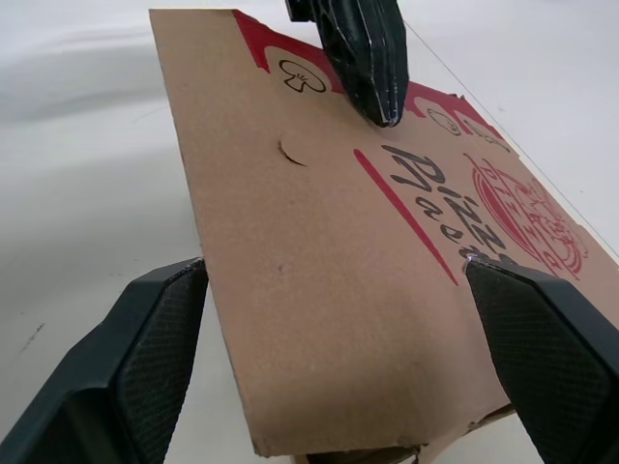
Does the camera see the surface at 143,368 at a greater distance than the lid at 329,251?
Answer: nope
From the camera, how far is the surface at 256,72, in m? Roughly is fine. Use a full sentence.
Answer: The camera sees the surface at 256,72 at a depth of 0.15 m.
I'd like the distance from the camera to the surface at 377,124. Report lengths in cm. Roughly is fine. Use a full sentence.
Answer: Measured from the camera, the surface at 377,124 is 15 cm away.
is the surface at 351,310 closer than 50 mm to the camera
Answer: nope
